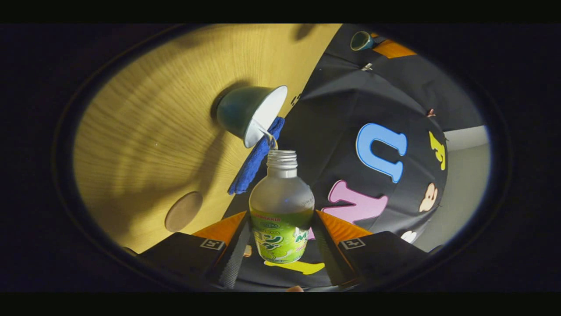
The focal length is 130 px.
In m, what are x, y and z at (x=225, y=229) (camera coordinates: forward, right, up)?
(0.096, -0.048, -0.060)

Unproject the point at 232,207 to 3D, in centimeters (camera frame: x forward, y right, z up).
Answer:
(45.2, -18.0, -16.6)

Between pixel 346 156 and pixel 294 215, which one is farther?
pixel 346 156

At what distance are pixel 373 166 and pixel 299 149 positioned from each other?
314 millimetres

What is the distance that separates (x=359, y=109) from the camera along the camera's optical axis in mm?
459

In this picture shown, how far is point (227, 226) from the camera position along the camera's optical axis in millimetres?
101

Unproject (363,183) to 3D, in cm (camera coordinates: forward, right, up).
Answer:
(43.5, 31.7, -6.4)

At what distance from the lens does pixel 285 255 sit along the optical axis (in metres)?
0.116

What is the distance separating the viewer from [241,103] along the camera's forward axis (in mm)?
97

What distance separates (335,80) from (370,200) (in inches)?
26.33

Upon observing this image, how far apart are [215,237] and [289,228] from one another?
65 millimetres

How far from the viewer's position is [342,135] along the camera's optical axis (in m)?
0.470

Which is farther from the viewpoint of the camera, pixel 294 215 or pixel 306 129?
pixel 306 129

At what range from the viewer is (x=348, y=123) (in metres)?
0.469

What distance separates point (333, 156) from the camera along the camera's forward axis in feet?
1.535

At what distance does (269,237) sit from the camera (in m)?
0.112

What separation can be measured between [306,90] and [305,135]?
298 millimetres

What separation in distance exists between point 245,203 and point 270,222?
0.382 m

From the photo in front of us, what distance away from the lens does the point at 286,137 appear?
510mm

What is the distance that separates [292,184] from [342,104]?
1.883 feet
